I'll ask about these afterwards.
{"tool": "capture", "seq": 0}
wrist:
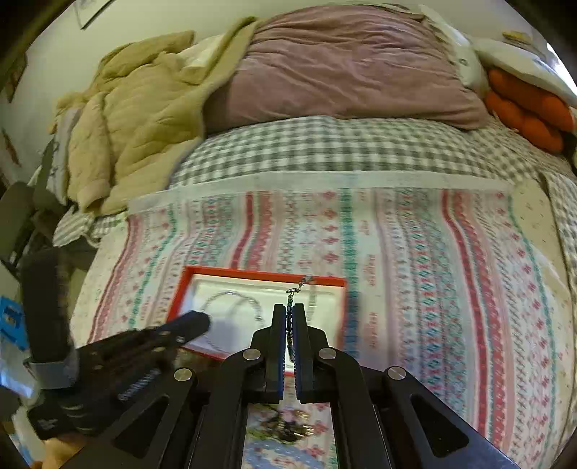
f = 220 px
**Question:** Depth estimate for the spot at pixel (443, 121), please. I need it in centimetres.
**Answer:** 39.7cm

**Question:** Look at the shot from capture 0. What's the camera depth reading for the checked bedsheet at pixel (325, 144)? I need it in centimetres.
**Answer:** 35.6cm

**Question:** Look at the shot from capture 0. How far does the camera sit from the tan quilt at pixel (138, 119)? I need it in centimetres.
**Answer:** 48.0cm

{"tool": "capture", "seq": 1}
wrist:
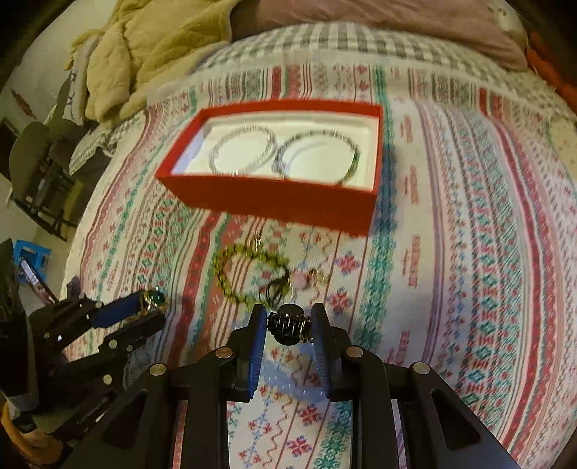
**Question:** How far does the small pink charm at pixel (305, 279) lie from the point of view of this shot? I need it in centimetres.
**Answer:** 15.8cm

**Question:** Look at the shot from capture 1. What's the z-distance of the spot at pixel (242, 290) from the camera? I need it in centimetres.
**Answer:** 16.6cm

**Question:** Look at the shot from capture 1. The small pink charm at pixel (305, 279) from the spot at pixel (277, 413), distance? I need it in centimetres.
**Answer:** 10.1cm

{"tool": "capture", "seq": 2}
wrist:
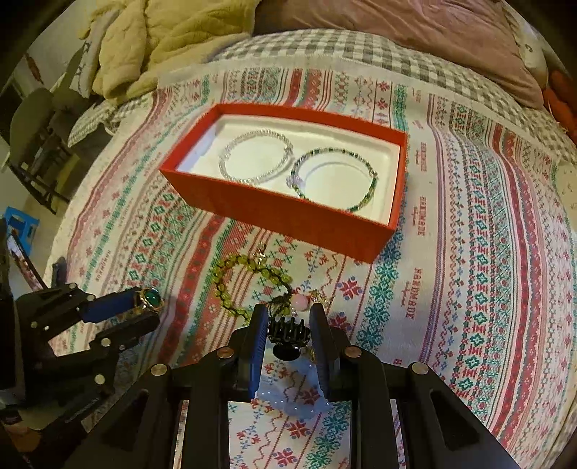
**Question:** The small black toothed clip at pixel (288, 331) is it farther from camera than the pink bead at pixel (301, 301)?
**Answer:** no

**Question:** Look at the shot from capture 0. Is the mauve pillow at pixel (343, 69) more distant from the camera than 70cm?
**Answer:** no

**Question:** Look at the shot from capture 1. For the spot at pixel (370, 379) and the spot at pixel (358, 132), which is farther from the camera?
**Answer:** the spot at pixel (358, 132)

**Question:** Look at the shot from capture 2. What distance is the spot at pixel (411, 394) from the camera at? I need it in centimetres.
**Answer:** 5.7cm

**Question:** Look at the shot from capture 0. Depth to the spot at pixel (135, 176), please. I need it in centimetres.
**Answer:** 44.8cm

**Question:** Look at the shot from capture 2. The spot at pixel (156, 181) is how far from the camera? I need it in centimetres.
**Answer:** 21.8cm

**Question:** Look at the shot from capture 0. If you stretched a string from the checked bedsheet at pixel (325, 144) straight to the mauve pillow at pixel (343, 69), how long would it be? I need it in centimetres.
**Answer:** 27.3cm

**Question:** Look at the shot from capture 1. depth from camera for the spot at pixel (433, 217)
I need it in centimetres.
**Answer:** 14.8cm

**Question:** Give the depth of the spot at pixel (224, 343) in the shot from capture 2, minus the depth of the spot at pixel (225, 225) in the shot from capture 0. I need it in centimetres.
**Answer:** -20.4cm

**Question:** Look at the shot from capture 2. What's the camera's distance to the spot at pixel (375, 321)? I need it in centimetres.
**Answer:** 14.3cm

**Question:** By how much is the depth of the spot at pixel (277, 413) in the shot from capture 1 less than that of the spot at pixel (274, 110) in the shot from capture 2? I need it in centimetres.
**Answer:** 3.6cm

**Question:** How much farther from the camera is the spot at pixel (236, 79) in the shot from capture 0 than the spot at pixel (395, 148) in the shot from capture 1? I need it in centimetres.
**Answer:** 25.2cm

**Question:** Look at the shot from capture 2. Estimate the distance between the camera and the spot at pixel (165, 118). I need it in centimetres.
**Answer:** 30.2cm

